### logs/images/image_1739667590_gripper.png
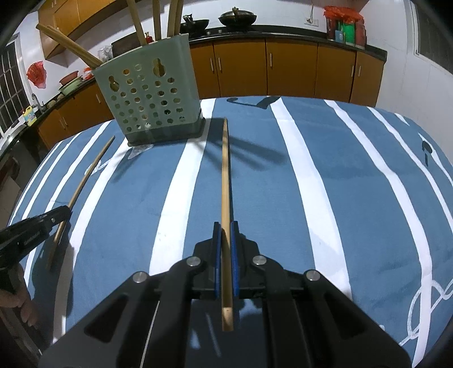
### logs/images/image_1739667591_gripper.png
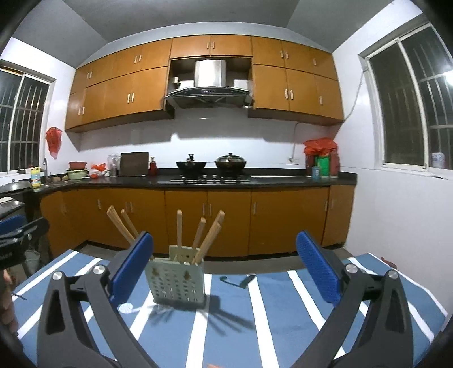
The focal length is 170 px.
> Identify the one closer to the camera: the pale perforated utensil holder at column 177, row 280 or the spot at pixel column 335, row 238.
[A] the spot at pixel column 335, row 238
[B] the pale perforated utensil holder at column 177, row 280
[B]
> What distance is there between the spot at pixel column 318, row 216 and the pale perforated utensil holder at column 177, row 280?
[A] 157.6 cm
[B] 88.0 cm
[A]
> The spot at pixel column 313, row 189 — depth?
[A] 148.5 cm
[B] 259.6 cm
[A]
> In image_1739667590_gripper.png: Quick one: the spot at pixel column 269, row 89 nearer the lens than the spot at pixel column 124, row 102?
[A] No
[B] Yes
[A]
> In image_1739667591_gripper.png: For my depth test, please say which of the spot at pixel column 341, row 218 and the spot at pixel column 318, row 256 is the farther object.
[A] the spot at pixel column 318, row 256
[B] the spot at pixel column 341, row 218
[B]
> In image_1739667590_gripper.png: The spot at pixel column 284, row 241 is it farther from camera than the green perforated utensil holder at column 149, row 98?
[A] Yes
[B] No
[B]
